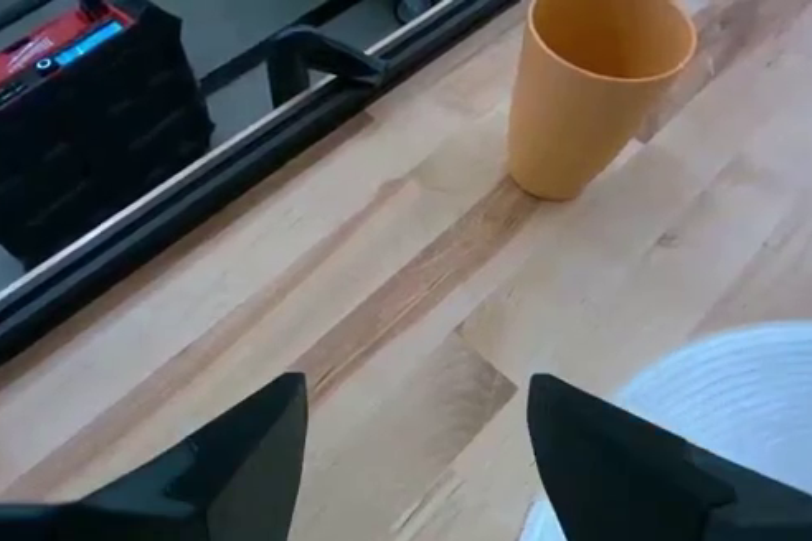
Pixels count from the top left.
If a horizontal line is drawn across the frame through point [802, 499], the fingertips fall above it.
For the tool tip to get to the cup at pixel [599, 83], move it 4.0 in right, 2.7 in up and 7.3 in forward.
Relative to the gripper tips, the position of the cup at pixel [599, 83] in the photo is higher.
